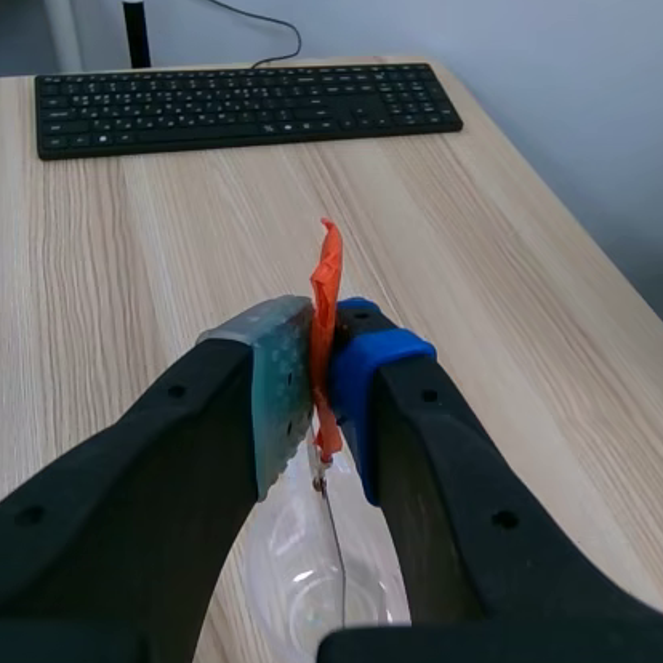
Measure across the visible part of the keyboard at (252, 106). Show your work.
Real size ≈ 42.0 cm
Edge pixels: (37, 118), (448, 96)
Size in pixels = sqrt((448 - 37)^2 + (118 - 96)^2) = 412 px
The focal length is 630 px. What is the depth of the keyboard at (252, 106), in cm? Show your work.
Depth = focal length * real size / size in pixels = 630 * 42.0 / 412 = 64.2 cm
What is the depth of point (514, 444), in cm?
44.2
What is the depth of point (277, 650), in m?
0.333
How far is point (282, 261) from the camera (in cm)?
52.2
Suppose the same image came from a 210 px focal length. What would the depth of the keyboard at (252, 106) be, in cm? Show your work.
Depth = focal length * real size / size in pixels = 210 * 42.0 / 412 = 21.4 cm
